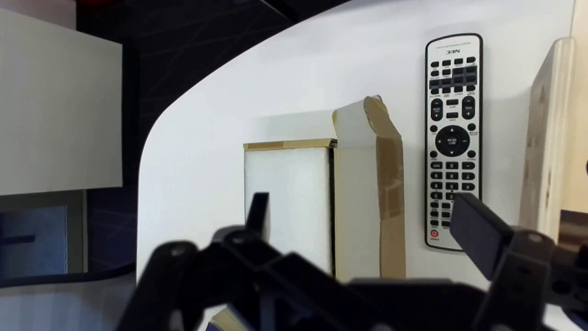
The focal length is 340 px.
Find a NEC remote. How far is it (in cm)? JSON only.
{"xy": [453, 142], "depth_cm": 31.9}
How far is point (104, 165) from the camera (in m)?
1.677
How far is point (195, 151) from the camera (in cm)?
51.9
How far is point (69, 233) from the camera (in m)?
2.068
